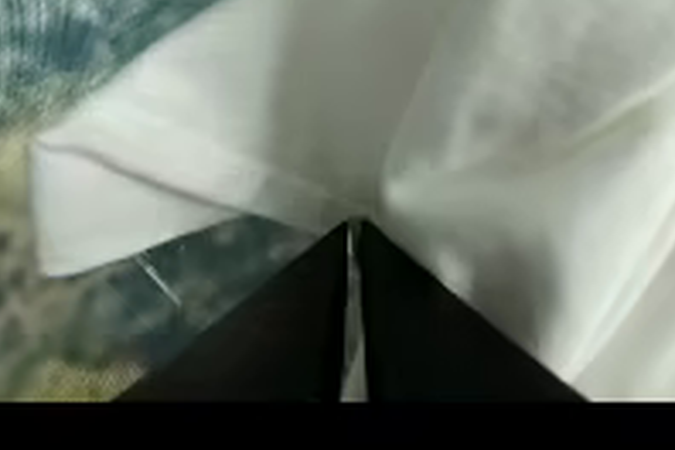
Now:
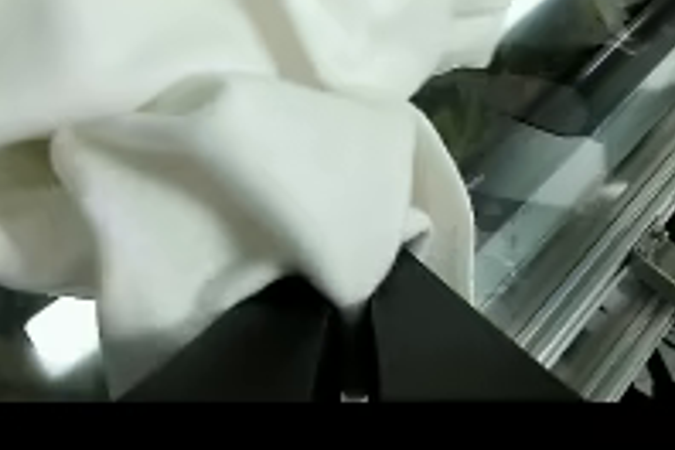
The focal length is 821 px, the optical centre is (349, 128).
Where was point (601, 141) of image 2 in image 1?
out of view
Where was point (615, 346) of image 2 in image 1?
out of view
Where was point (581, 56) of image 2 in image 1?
out of view
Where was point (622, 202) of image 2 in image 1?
out of view
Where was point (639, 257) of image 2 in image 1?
out of view
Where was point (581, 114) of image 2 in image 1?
out of view
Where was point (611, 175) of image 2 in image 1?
out of view
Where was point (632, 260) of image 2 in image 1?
out of view
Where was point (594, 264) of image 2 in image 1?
out of view
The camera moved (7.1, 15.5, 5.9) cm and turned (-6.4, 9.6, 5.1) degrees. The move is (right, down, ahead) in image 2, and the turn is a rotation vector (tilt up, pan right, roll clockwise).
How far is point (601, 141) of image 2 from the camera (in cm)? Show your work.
Same point in image 1: out of view, so can't triangulate
Depth ≈ 48.5 cm
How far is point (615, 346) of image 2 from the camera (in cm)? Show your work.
Same point in image 1: out of view, so can't triangulate
Depth ≈ 58.7 cm
